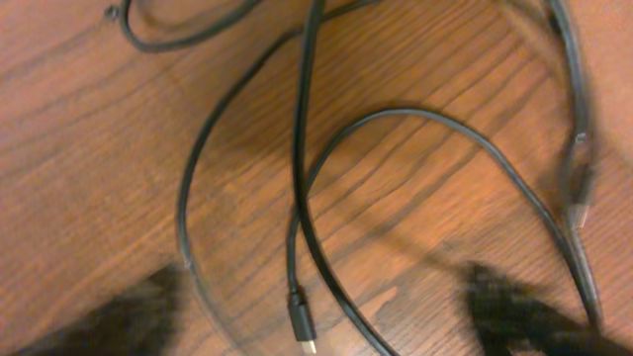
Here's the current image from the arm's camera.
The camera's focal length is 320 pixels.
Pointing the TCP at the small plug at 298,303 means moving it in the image down.
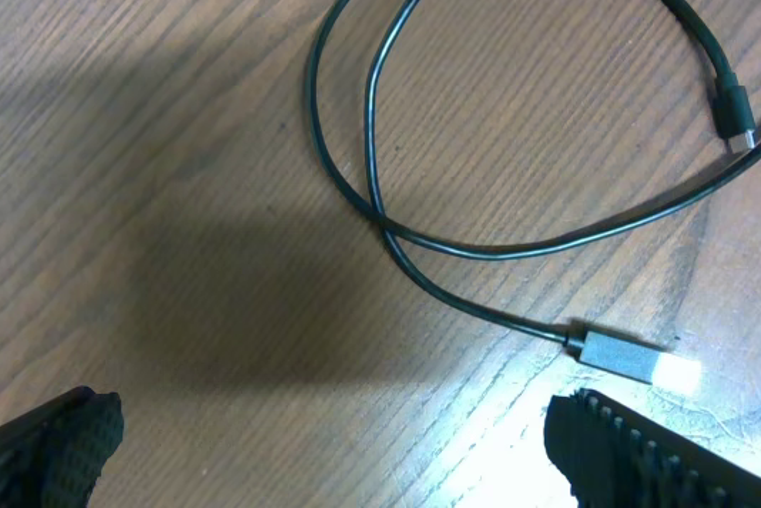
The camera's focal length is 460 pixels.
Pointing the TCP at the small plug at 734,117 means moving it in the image up.
